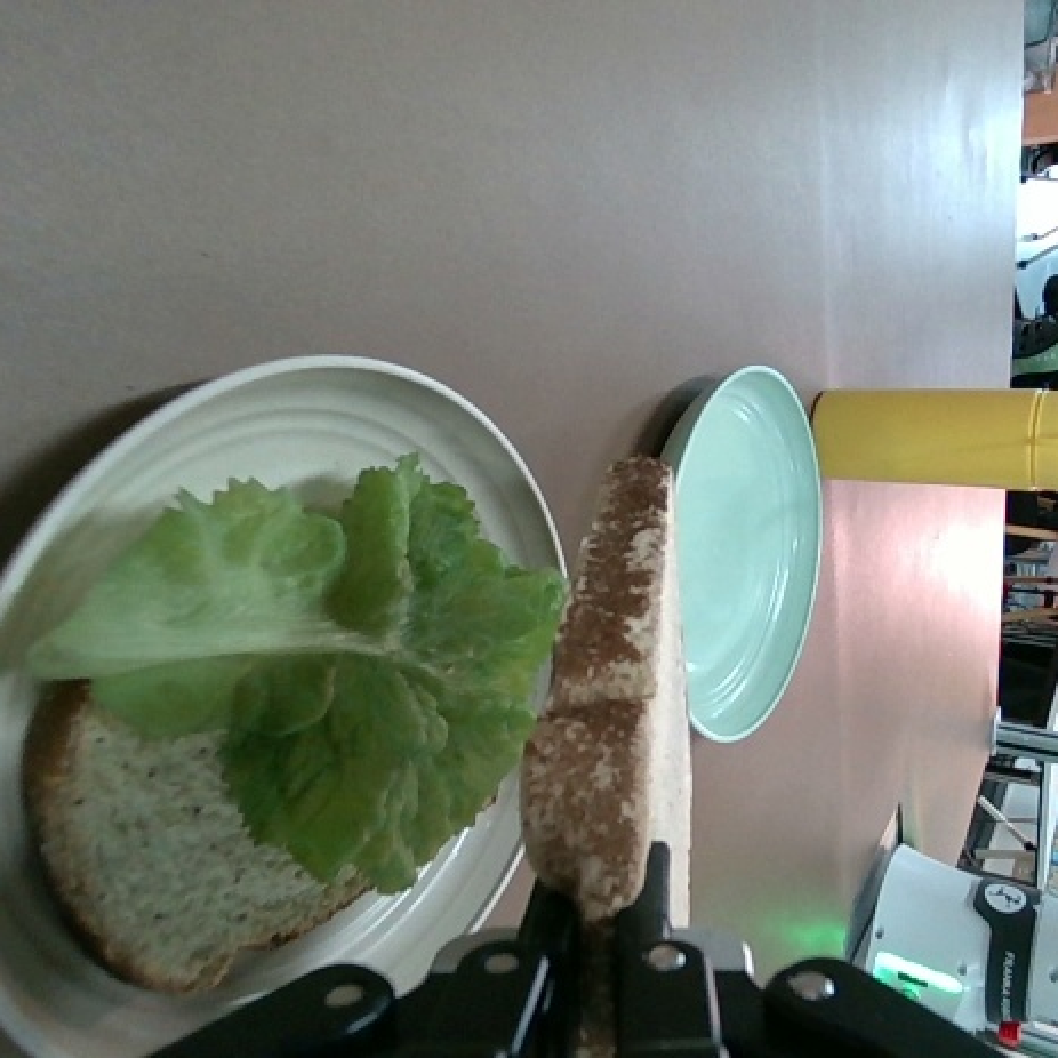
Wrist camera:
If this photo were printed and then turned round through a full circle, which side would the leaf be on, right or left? Left
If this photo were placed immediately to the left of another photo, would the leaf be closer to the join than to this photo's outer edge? No
